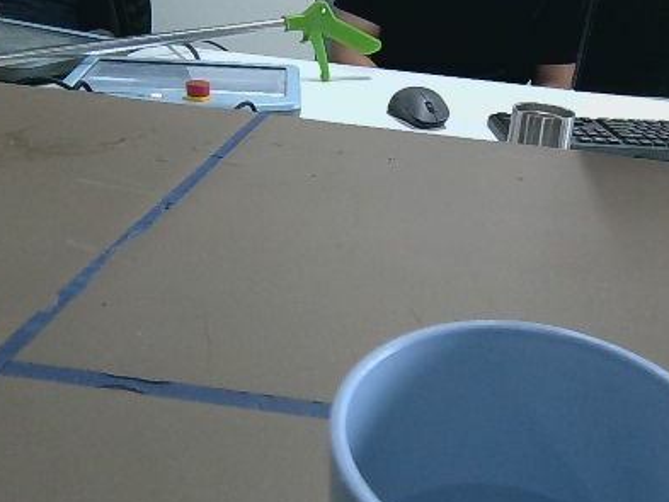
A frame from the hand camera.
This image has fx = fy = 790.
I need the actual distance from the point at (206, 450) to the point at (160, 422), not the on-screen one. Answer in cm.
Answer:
It comes to 2.5 cm.
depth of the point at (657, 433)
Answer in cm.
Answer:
Somewhere near 16.2 cm.
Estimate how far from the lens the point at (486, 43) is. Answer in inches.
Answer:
I'd say 57.8 in.
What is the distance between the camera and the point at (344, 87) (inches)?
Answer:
Around 48.3 in.
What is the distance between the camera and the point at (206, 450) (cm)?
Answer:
Maybe 29.8 cm.
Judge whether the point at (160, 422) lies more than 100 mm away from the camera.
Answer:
yes
